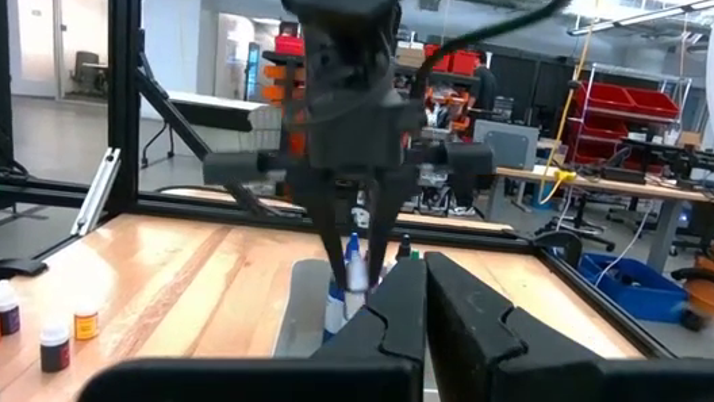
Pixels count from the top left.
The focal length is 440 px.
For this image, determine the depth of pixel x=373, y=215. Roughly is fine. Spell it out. Twenty-nine centimetres.
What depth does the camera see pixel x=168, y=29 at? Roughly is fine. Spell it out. Four hundred fifty-one centimetres.
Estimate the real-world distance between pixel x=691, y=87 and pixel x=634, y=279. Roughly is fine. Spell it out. Three hundred ten centimetres.
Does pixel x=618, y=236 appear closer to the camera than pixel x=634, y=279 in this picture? No.
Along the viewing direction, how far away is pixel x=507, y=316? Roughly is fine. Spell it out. Seven centimetres.
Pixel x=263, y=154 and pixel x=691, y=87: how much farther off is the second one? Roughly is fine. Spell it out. Four hundred nine centimetres.
